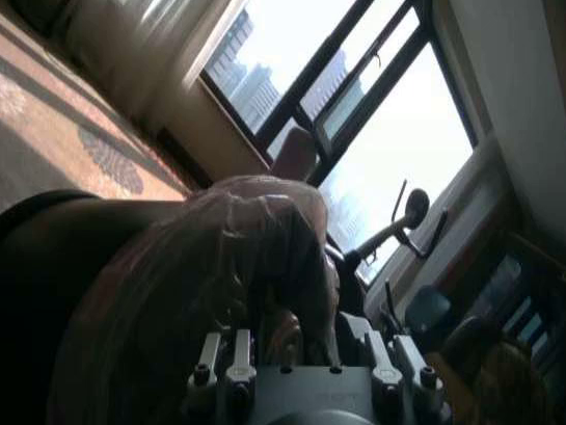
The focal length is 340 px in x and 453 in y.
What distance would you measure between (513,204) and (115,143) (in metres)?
4.14

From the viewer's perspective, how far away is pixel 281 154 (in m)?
2.85

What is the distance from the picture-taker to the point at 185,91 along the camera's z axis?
2.48 meters

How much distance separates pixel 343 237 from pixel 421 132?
1.18 meters

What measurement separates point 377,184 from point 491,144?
130.2 cm

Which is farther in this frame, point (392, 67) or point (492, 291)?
point (492, 291)

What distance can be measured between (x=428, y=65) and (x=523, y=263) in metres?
1.88

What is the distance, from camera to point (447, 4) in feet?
9.39

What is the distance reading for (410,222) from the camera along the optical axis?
102.01 inches

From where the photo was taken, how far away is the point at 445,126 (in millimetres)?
3640

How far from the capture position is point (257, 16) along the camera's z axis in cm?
269.7

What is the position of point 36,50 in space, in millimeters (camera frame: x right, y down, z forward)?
(-1273, -627, 1732)

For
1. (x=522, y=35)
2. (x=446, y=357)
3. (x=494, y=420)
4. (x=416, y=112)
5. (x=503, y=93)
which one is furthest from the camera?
(x=416, y=112)

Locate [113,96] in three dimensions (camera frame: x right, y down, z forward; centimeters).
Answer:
(-114.3, -58.8, 225.8)

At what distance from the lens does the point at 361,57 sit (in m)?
2.81

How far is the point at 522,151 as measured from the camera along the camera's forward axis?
3211mm

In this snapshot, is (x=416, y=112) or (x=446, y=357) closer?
(x=446, y=357)

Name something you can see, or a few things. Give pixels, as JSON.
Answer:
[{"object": "clear liner", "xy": [250, 234]}]
